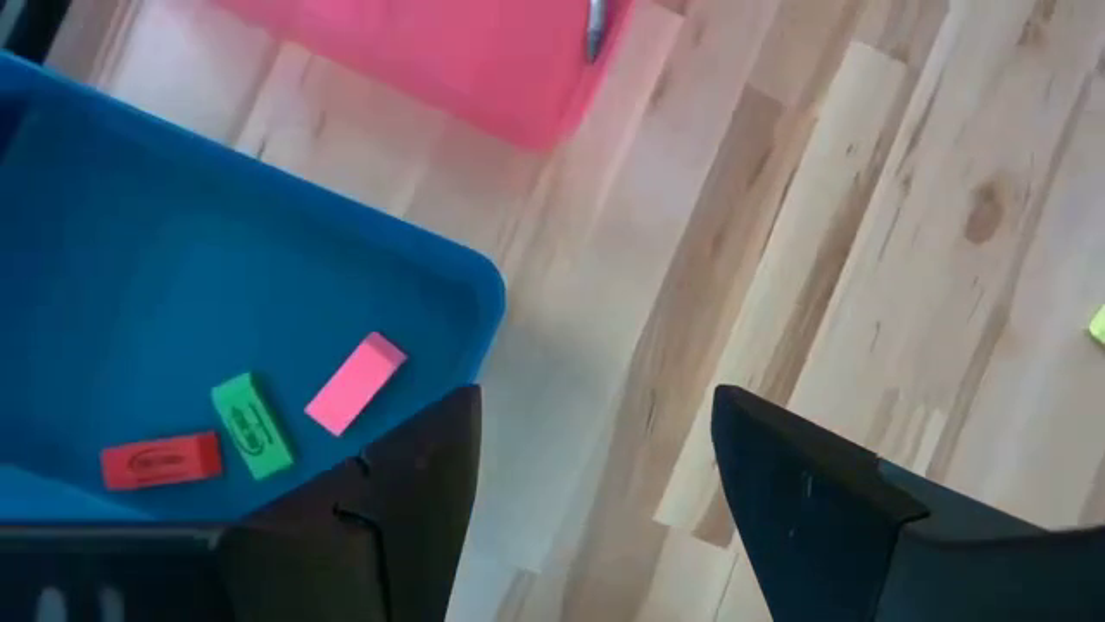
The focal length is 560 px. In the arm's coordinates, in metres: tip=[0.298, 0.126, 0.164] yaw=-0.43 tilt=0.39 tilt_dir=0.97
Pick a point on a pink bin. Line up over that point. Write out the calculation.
Pink bin: at (486, 57)
Spot straight below the gripper: (553, 365)
Offset right in the picture: about -0.035 m
Offset up in the picture: about 0.157 m
Picture right, in the arm's axes = (cos(yaw), sin(yaw)) = (cos(-0.43), sin(-0.43)) = (0.909, -0.417)
Picture up, in the arm's axes = (-sin(yaw), cos(yaw)) = (0.417, 0.909)
Move = offset right * picture right + offset up * picture up = -0.035 * (0.909, -0.417) + 0.157 * (0.417, 0.909) = (0.034, 0.157) m
New position = tip + move = (0.298, 0.126) + (0.034, 0.157) = (0.332, 0.283) m
Distance to move = sqrt(0.034^2 + 0.157^2) = 0.161 m
Lined up before moving (within 0.02 m)? 0.161 >= 0.02, so no
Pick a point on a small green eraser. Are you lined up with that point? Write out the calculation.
Small green eraser: at (244, 408)
Spot straight below the gripper: (553, 365)
Offset right in the picture: about -0.148 m
Offset up in the picture: about -0.020 m
Picture right, in the arm's axes = (cos(yaw), sin(yaw)) = (cos(-0.43), sin(-0.43)) = (0.909, -0.417)
Picture up, in the arm's axes = (-sin(yaw), cos(yaw)) = (0.417, 0.909)
Move = offset right * picture right + offset up * picture up = -0.148 * (0.909, -0.417) + (-0.020) * (0.417, 0.909) = (-0.143, 0.044) m
New position = tip + move = (0.298, 0.126) + (-0.143, 0.044) = (0.155, 0.170) m
Distance to move = sqrt((-0.143)^2 + 0.044^2) = 0.150 m
Lined up (within 0.02 m)? 0.150 >= 0.02, so no
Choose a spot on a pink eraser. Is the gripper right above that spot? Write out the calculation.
Pink eraser: at (373, 361)
Spot straight below the gripper: (553, 365)
Offset right in the picture: about -0.088 m
Offset up in the picture: about 0.003 m
Picture right, in the arm's axes = (cos(yaw), sin(yaw)) = (cos(-0.43), sin(-0.43)) = (0.909, -0.417)
Picture up, in the arm's axes = (-sin(yaw), cos(yaw)) = (0.417, 0.909)
Move = offset right * picture right + offset up * picture up = -0.088 * (0.909, -0.417) + 0.003 * (0.417, 0.909) = (-0.079, 0.039) m
New position = tip + move = (0.298, 0.126) + (-0.079, 0.039) = (0.219, 0.165) m
Distance to move = sqrt((-0.079)^2 + 0.039^2) = 0.088 m
Lined up (within 0.02 m)? 0.088 >= 0.02, so no
